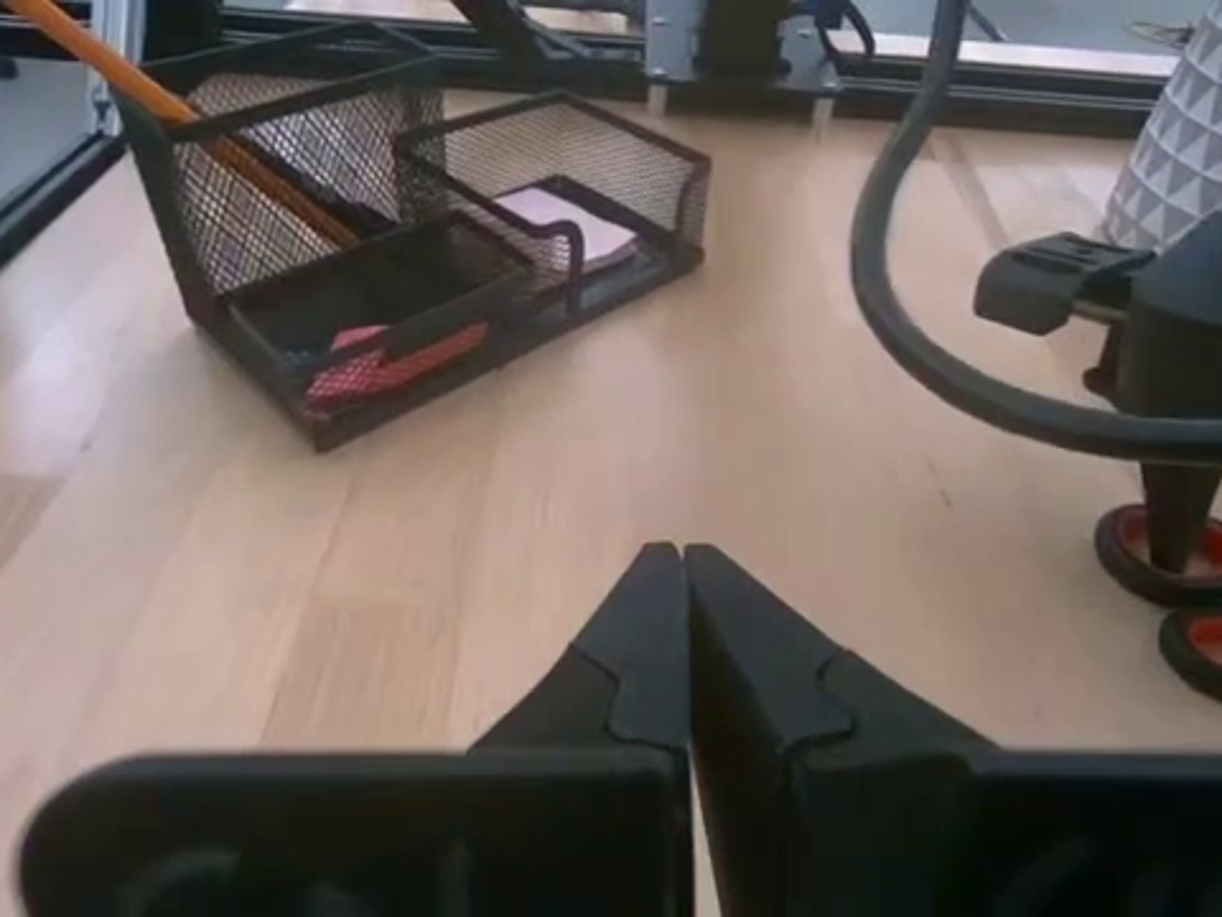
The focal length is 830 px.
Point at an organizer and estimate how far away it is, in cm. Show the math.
Location: (299, 301)
Edges: (242, 46), (414, 404)
Apparent size = √((414 − 242)² + (404 − 46)²) = 397 px
True size ≈ 14.5 cm
Depth = focal length × true size ÷ apparent size = 830 × 14.5 ÷ 397 = 30.3 cm
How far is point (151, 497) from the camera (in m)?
0.271
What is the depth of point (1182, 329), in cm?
18.8
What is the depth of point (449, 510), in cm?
27.6
